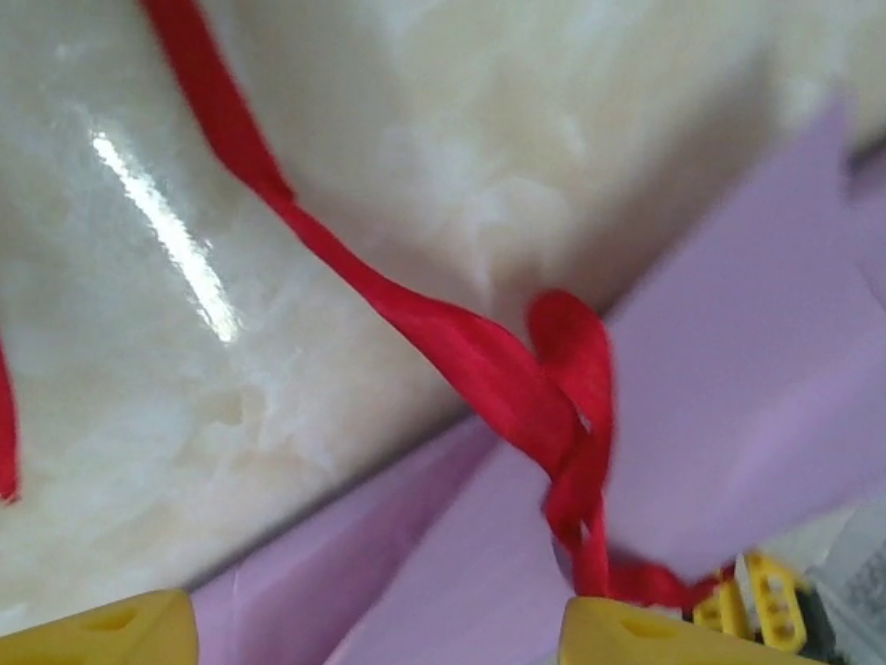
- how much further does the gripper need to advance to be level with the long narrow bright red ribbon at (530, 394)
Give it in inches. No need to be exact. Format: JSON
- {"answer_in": 3}
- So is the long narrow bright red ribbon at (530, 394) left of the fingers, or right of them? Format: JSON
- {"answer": "right"}
